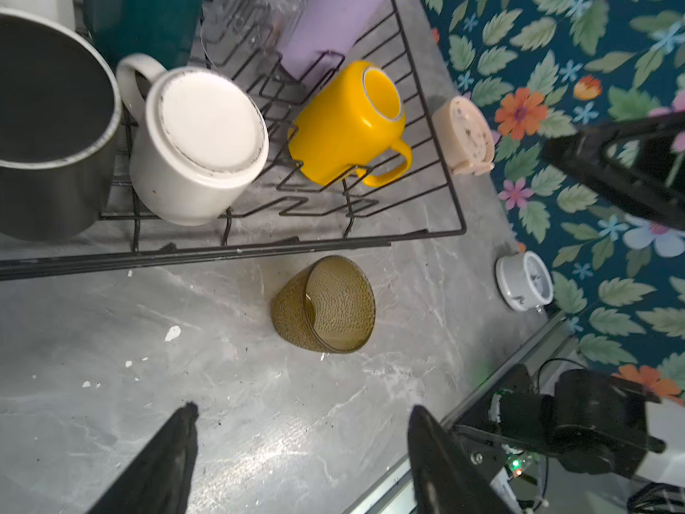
Which is farther from the robot gripper's fingertips: the yellow mug at (351, 122), or the black mug at (9, 95)?
Answer: the yellow mug
When the white mug at (201, 145) is moved to the black mug at (9, 95), does it go right or left in the photo?
Answer: left
As seen in this image, should the gripper go up or down to move toward the white mug at (201, 145)?
Answer: up
Moving forward 36 centimeters, would the gripper's fingertips stop short of the white mug at (201, 145)? (yes/no)
Answer: no
